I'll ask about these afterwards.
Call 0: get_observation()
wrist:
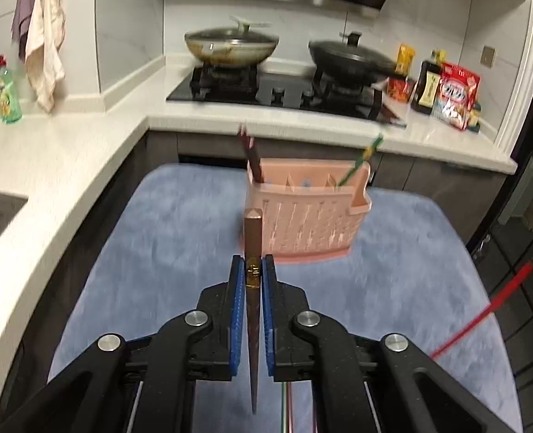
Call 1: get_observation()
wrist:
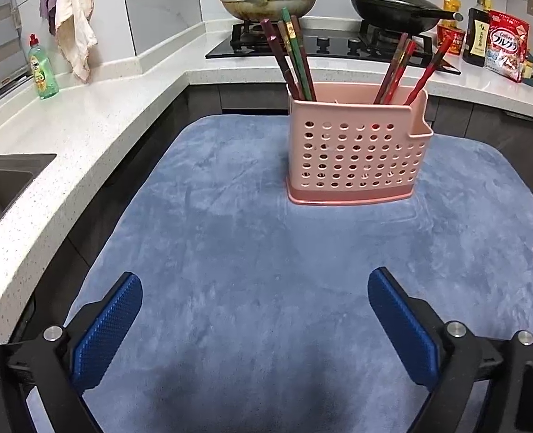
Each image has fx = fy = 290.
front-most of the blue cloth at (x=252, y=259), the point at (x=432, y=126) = the blue cloth at (x=252, y=259)
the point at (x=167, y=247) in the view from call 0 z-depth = 438 millimeters
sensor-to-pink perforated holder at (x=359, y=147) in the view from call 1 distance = 313 millimeters
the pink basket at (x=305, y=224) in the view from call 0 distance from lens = 400 millimeters
